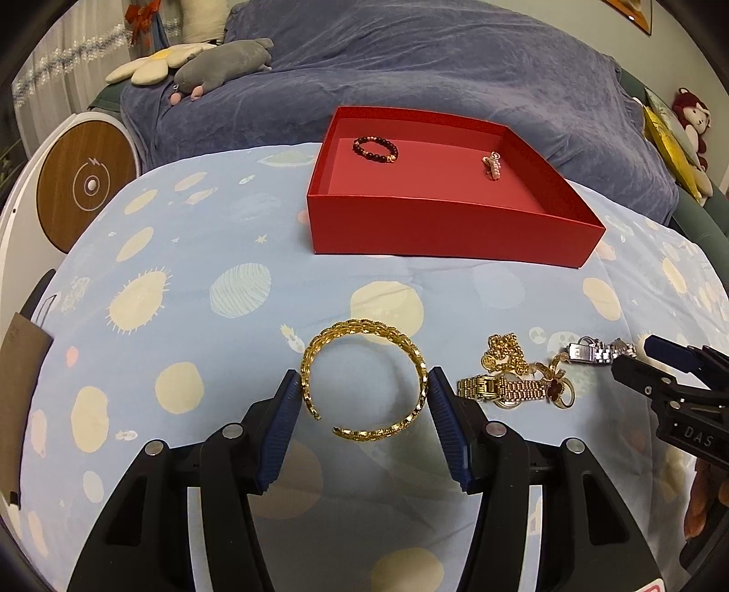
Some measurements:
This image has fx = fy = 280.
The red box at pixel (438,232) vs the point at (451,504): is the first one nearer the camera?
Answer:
no
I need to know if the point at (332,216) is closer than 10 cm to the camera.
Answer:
no
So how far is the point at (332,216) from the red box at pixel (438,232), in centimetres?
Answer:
7.1 cm
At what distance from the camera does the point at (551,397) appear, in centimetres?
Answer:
13.9 cm
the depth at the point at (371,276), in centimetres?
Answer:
19.1 cm
